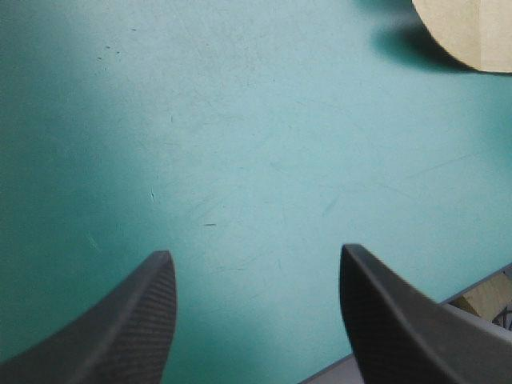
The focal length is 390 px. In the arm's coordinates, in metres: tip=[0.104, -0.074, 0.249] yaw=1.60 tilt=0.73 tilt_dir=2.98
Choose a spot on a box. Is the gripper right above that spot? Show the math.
Box: pixel (472, 31)
Where the gripper would land: (215, 301)
Offset right in the image ≈ 0.224 m
Offset up in the image ≈ 0.226 m
Image right, in the arm's axes = (cos(yaw), sin(yaw)) = (cos(1.60), sin(1.60)) = (-0.029, 1.000)
Image up, in the arm's axes = (-sin(yaw), cos(yaw)) = (-1.000, -0.029)
Move = offset right × image right + offset up × image up = 0.224 × (-0.029, 1.000) + 0.226 × (-1.000, -0.029) = (-0.232, 0.217) m
Target = tip + move = (0.104, -0.074) + (-0.232, 0.217) = (-0.128, 0.143) m
Length of the move = √((-0.232)² + 0.217²) = 0.318 m
Lined up (within 0.02 m)? 0.318 ≥ 0.02, so no
